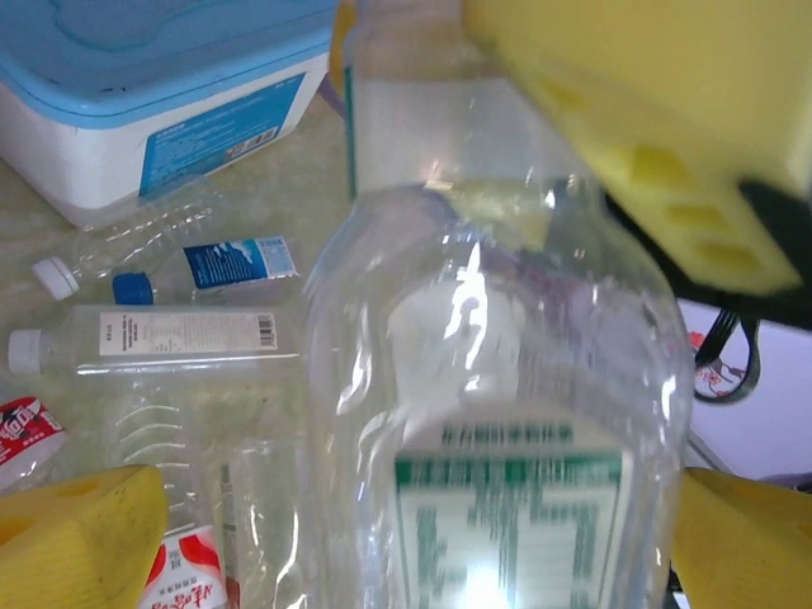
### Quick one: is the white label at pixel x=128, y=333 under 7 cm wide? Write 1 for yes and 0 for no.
1

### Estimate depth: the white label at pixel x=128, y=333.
35.8 cm.

